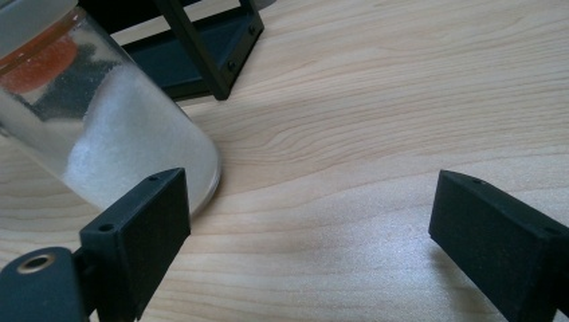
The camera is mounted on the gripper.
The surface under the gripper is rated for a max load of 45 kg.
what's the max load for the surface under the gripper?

45 kg

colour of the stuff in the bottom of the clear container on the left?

white

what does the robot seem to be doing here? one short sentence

It looks like the open gripper is working near a clear jar, maybe to pick it up.

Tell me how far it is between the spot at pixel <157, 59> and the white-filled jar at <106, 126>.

25.4 centimeters

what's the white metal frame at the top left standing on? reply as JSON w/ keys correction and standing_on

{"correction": "the frame is black, not white", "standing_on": "wood-grain tabletop"}

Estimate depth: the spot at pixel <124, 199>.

7.7 centimeters

